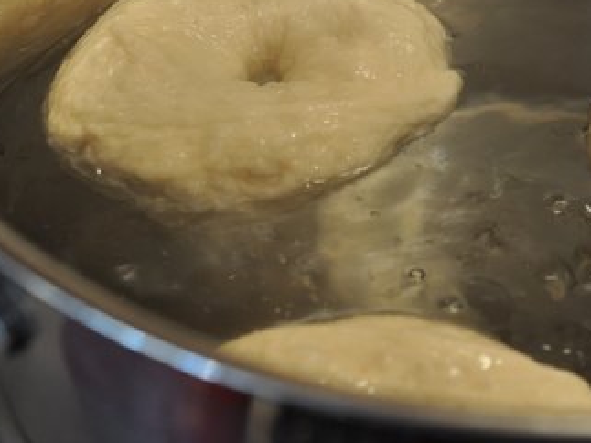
Give the depth of the raw bagel dough at (247, 83) relative to the camera.
(a) 232 millimetres (b) 448 millimetres
b
The spot at pixel (66, 119) from the raw bagel dough at (247, 83), distance?
(a) 21 millimetres (b) 44 millimetres
b
Distance of the spot at pixel (66, 119) from the lens?
(a) 441 millimetres (b) 893 millimetres (c) 1808 millimetres (d) 217 millimetres
a
